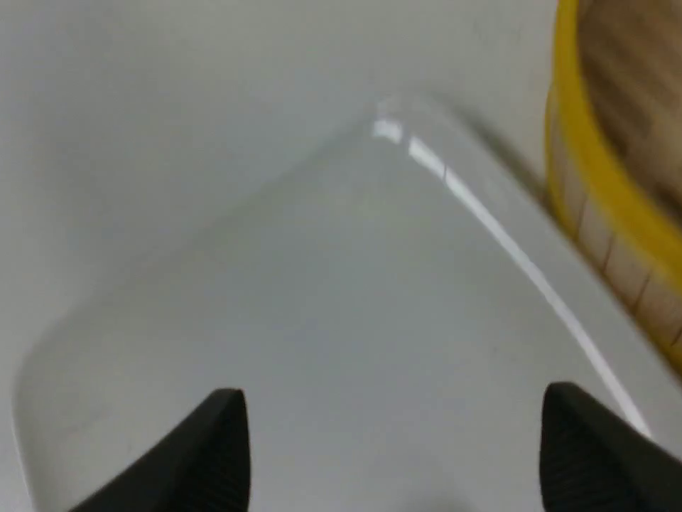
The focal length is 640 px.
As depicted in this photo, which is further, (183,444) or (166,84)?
(166,84)

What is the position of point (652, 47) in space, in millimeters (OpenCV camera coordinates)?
(125, -84, 257)

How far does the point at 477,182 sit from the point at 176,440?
21.1 centimetres

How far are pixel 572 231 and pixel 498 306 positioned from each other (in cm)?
4.2

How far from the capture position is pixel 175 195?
0.34 meters

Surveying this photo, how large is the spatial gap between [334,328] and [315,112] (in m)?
0.12

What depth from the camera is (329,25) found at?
13.82 inches

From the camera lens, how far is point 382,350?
27.0 cm

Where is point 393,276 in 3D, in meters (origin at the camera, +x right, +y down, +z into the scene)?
(0.023, 0.009, 0.281)

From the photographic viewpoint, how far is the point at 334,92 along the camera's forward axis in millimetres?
334

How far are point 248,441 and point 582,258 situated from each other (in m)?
0.17

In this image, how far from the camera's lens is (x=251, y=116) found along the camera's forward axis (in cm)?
34.4

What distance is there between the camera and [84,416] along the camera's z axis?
0.973ft

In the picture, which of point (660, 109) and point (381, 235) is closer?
point (660, 109)

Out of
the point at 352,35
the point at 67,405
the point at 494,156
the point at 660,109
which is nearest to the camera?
the point at 660,109

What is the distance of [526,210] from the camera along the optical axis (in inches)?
10.36

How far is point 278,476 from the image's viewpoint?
0.26m

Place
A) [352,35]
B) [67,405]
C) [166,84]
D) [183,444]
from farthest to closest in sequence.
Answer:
[166,84], [352,35], [67,405], [183,444]

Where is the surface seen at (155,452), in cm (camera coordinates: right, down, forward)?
(-2.6, 2.8, 9.3)

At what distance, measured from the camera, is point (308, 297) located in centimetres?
28.9

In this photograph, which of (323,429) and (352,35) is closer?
(323,429)

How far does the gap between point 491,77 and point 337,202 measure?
96mm

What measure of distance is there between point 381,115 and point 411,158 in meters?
0.03
